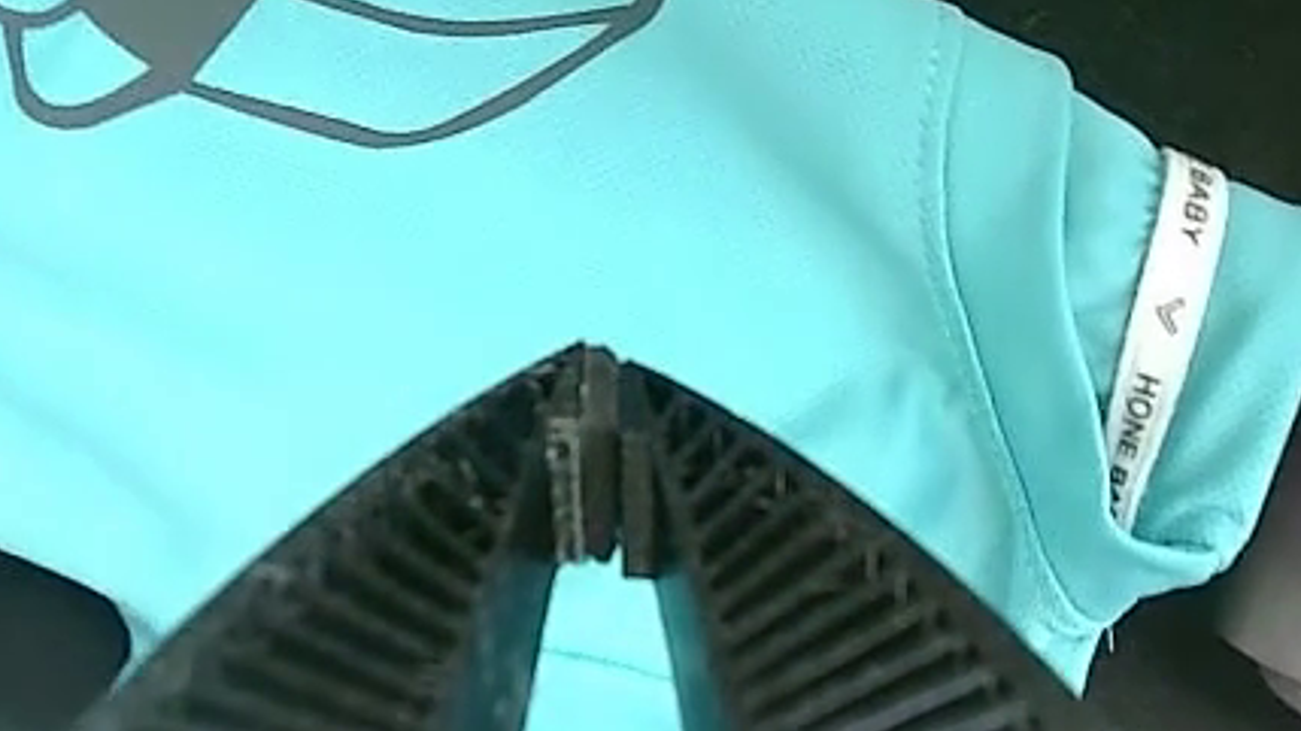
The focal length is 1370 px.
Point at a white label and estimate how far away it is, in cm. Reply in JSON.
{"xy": [1163, 344], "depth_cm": 22.2}
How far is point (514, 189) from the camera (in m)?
0.229
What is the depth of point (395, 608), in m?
0.095
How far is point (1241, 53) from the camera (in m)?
0.243
